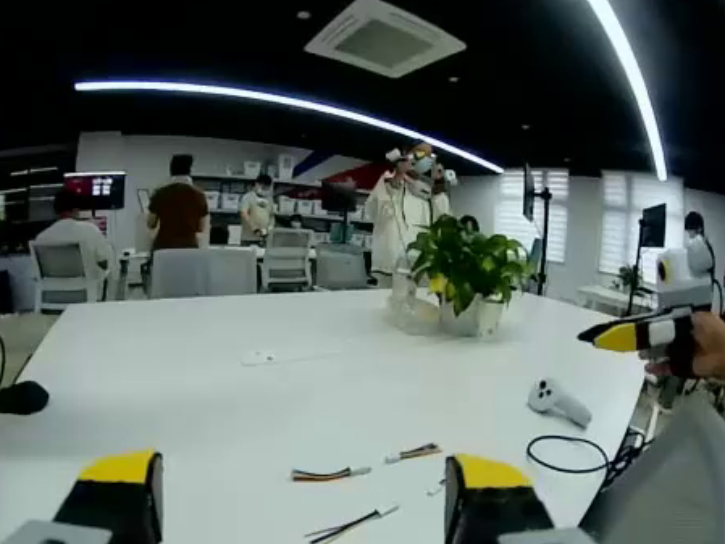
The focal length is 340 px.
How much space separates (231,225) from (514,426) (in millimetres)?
5292

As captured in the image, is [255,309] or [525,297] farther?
[525,297]

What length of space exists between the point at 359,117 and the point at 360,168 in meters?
1.768

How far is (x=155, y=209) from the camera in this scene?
6.817ft

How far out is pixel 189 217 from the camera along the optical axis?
7.185 ft

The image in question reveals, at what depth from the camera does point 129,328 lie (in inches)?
27.58

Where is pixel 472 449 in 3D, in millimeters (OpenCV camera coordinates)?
(156, 232, 398)

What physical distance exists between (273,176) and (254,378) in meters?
5.425

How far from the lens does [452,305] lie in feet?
2.926

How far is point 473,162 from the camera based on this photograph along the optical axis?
5724mm

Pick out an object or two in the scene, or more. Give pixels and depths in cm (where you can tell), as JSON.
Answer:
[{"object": "dark computer mouse", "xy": [20, 399]}, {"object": "white table", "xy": [283, 383], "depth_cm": 54.6}, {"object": "white handheld controller", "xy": [561, 402], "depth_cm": 48.2}, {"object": "potted plant", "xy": [465, 273], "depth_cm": 88.0}]

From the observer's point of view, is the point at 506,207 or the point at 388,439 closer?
the point at 388,439

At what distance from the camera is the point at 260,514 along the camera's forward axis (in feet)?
0.823

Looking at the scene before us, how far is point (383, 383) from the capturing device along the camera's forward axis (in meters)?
0.590

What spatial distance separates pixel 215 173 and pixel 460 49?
415.7cm

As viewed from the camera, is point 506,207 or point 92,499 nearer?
point 92,499

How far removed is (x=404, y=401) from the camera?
0.525m

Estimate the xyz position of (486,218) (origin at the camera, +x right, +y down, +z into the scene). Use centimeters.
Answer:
(227.1, -97.9, 584.9)
